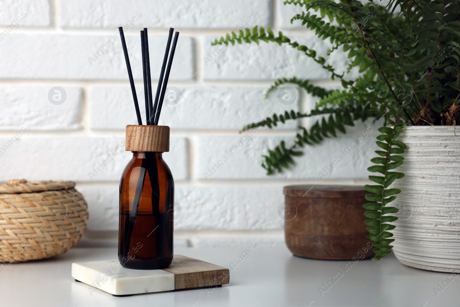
Let's figure out how wide the reed diffuser bottle at column 147, row 174 is. No need to be exact. Tell me briefly.
Answer: I'd put it at 4 cm.
Does the round wooden box at column 326, row 221 surpass 23 cm in width?
Answer: No
The white painted brick at column 188, row 106 — real length? No need to be exact. Tell me briefly.
Answer: 24 cm, roughly.
Can you estimate how long the reed diffuser bottle at column 147, row 174 is? No need to be exact. Tell me briefly.
Answer: About 21 cm, I think.
Between the reed diffuser bottle at column 147, row 174 and the white painted brick at column 188, row 106, which is further from where the shot was taken? Tell me briefly.
Answer: Looks like the white painted brick.
